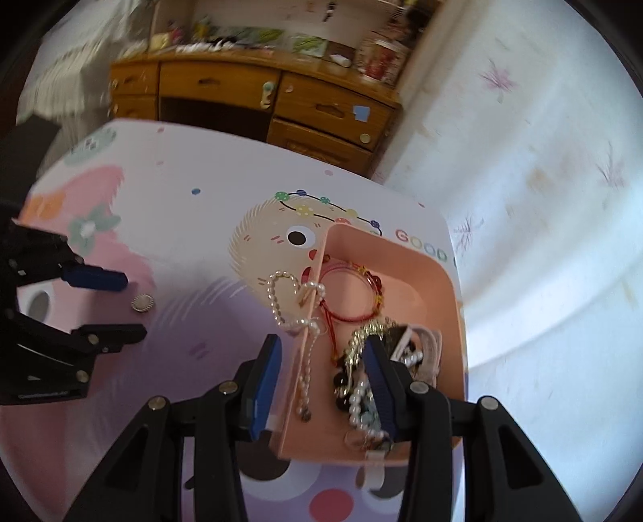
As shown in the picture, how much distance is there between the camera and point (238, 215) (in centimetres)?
23.4

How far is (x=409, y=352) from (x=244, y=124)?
815mm

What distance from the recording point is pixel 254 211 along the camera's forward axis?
9.59 inches

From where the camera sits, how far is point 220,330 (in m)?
0.17

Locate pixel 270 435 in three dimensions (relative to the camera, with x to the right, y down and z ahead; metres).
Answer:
(-0.036, 0.109, 0.140)

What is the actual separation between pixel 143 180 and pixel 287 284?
0.22 meters

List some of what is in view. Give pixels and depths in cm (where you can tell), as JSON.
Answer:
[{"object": "peach-pink plastic tray", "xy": [438, 289], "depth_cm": 22.0}, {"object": "pearl necklace", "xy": [281, 297]}]

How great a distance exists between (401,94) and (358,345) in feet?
2.64

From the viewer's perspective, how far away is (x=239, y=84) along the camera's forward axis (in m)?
0.54

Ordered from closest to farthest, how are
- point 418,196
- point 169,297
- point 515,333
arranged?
point 169,297 → point 515,333 → point 418,196

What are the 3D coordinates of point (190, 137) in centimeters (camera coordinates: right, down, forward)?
(-20.1, -21.1, 28.9)

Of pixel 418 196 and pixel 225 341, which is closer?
pixel 225 341

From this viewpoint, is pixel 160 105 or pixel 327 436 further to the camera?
pixel 160 105

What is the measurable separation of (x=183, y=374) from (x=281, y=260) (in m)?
0.13

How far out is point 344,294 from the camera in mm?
217

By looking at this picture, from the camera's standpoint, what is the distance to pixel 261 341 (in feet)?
0.58

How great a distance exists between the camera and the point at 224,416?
0.06 m

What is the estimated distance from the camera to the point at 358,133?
63.0cm
